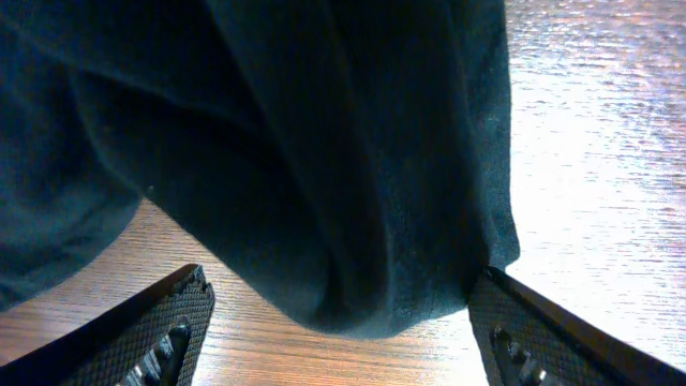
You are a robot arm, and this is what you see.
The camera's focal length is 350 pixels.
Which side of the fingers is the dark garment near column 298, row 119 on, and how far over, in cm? It's 0.8 centimeters to the left.
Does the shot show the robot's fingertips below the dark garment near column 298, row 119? Yes.
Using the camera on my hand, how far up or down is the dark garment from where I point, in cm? Approximately 5.5 centimeters up.
